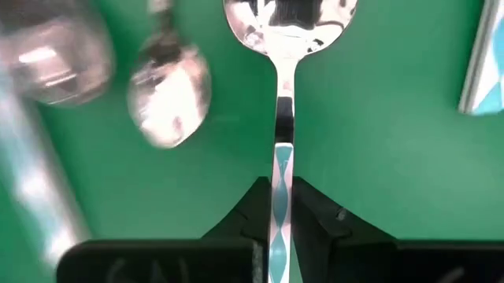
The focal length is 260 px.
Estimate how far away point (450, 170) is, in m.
0.145
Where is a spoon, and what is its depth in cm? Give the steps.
Location: (170, 93)
Edges: (138, 67), (209, 84)
Size in the image = √((209 - 138)² + (84 - 67)²) = 73 px
Real size ≈ 3.0 cm
Distance = focal length · real size / size in the image = 260 · 3.0 / 73 = 10.7 cm
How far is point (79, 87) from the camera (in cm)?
9.3
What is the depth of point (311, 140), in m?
0.131
